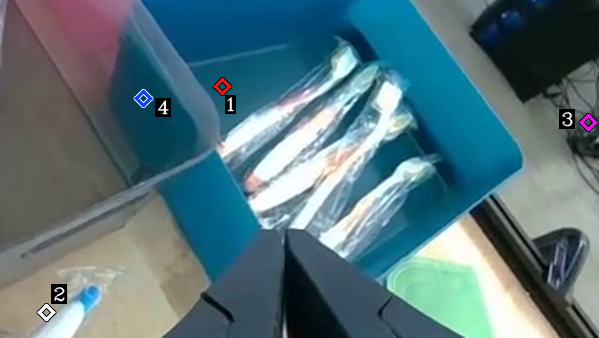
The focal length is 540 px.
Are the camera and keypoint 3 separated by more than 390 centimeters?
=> No
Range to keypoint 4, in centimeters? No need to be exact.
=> 26 centimeters
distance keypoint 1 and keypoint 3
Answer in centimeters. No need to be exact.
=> 289 centimeters
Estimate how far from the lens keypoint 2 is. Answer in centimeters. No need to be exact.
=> 23 centimeters
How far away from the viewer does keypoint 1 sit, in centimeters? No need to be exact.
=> 36 centimeters
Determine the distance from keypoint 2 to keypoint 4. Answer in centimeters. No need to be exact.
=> 11 centimeters
